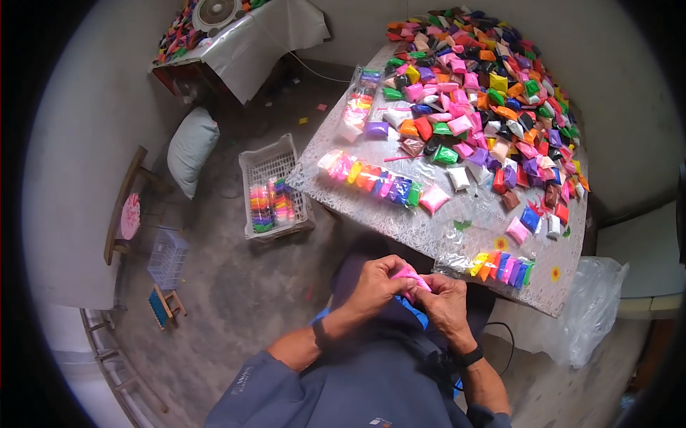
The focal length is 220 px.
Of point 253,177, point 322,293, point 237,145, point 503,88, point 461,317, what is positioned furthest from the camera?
point 237,145

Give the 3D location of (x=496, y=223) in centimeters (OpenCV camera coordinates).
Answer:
(35.5, 2.3, 48.5)

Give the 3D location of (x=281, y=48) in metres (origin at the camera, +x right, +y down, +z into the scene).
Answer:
(-0.451, -0.980, 0.966)

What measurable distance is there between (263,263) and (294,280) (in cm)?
20.0

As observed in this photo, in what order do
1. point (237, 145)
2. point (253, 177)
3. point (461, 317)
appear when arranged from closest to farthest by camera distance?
1. point (461, 317)
2. point (253, 177)
3. point (237, 145)

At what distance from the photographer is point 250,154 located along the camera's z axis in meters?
1.20

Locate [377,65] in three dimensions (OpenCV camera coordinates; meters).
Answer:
(0.067, -0.521, 0.640)

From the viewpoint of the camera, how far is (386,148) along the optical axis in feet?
1.84

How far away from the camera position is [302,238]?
3.738 feet

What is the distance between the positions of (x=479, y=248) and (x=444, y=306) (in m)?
0.26

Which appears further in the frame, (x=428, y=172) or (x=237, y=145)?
(x=237, y=145)

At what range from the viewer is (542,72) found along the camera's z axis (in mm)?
433

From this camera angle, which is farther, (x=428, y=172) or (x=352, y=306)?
(x=428, y=172)

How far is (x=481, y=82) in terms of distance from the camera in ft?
1.64

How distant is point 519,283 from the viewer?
410mm

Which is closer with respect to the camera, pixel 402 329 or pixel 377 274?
pixel 377 274

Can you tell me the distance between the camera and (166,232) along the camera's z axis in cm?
113.7

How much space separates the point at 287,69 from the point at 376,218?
145.1 centimetres

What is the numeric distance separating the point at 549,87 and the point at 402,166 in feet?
1.97

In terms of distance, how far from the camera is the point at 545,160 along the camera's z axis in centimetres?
45.6

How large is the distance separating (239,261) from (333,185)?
90.4 centimetres

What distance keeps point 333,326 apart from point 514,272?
424 mm

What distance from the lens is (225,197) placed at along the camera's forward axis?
4.327 ft
